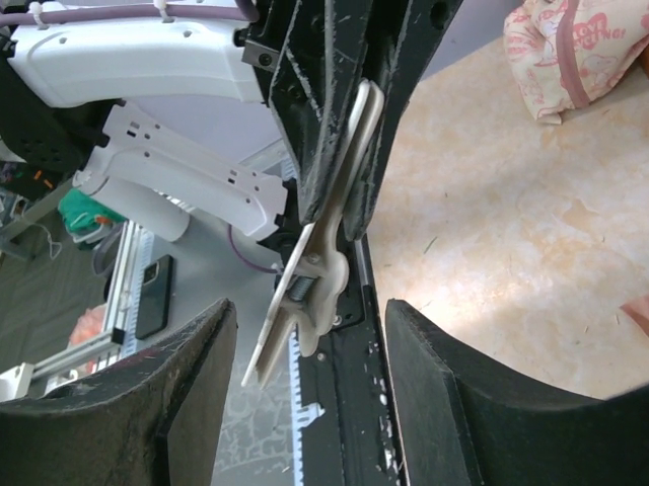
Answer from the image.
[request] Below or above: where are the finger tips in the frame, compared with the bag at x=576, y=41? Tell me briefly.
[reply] The finger tips appear below the bag at x=576, y=41 in the frame.
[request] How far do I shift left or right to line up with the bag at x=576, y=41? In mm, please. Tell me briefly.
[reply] Maybe 257 mm to the right.
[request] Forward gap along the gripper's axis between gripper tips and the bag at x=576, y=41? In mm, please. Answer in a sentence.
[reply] The bag at x=576, y=41 is 357 mm ahead.
